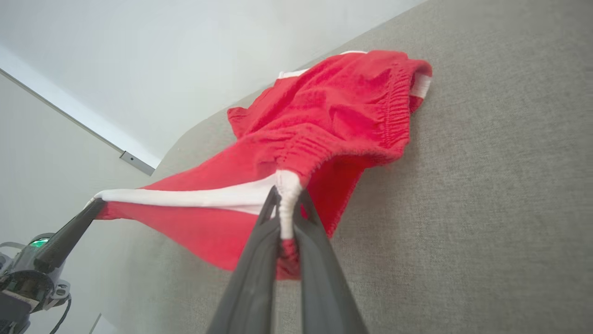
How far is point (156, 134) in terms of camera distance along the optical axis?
93.8cm

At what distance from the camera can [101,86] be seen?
31.66 inches

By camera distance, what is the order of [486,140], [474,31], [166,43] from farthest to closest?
[166,43] → [474,31] → [486,140]

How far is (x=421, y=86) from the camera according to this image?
8.05 inches

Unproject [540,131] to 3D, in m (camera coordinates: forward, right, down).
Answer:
(0.141, 0.160, -0.034)

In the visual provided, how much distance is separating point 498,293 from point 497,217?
0.141 feet

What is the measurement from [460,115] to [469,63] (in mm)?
73

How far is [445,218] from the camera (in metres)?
0.145

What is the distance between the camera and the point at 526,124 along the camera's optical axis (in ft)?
0.490

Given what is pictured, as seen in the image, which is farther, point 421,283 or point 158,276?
point 158,276

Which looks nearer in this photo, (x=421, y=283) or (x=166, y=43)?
(x=421, y=283)

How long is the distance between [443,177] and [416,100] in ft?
0.283

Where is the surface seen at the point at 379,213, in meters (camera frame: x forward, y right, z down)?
(0.173, 0.063, 0.023)

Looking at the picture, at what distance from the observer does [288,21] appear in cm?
52.1

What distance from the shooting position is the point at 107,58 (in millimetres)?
708

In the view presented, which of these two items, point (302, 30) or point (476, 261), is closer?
point (476, 261)

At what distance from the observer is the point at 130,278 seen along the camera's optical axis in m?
0.340

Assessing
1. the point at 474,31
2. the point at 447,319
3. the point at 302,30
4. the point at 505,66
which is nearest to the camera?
the point at 447,319

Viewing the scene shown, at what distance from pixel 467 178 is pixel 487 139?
0.035m

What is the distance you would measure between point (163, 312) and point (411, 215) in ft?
0.893

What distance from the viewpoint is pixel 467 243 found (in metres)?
0.131

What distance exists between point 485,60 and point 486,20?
80 millimetres

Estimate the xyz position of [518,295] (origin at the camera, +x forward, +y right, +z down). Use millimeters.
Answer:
(107, 110, 56)
